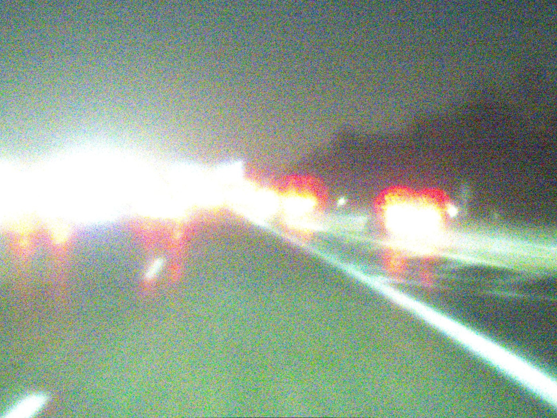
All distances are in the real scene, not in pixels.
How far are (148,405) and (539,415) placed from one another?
2.74 m

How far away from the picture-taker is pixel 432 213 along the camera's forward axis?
44.4m

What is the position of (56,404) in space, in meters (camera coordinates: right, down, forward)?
(-1.61, 1.40, 8.63)

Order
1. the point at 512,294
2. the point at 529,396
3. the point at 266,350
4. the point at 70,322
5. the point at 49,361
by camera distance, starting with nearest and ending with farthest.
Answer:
the point at 529,396 → the point at 49,361 → the point at 266,350 → the point at 70,322 → the point at 512,294

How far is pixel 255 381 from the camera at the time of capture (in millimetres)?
9573

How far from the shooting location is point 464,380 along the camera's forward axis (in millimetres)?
9812

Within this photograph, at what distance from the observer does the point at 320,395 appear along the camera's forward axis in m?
8.99

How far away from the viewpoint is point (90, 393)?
29.4 feet

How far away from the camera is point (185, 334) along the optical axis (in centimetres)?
1274

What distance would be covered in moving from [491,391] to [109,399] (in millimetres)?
2890

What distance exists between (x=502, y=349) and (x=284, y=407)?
3.72m

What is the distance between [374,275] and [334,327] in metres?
8.00

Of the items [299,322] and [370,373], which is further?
[299,322]

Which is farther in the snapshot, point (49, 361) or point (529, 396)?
point (49, 361)

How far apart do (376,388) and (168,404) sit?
171 centimetres

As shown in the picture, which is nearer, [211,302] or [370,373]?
[370,373]

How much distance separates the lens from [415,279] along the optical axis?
2100 cm

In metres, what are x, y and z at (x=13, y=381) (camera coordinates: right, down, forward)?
(-2.11, 1.36, 9.48)

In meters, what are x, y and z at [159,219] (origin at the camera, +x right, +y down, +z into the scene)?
(-5.36, 0.45, 53.52)

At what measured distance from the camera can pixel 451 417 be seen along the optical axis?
26.4 ft

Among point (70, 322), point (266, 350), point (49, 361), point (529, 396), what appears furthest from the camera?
point (70, 322)

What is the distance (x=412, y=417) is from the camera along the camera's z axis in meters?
8.06

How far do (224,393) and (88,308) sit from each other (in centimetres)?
663
